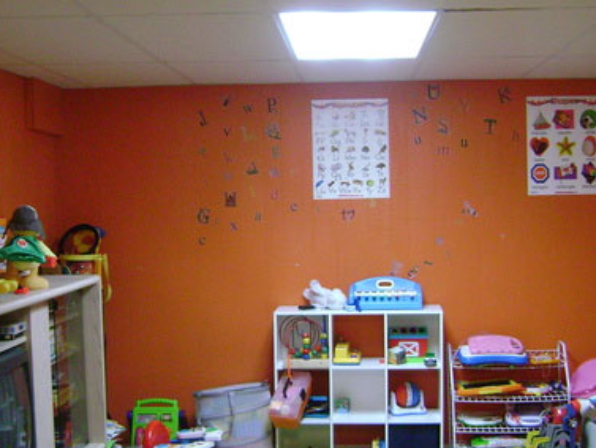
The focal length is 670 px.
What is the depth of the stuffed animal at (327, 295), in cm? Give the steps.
Edges: (304, 289), (346, 306)
True size ≈ 27.5 cm
Size in pixels = sqrt((346 - 304)^2 + (306 - 289)^2) = 45 px
Distance from the camera = focal length * true size / size in pixels = 670 * 27.5 / 45 = 409.4 cm
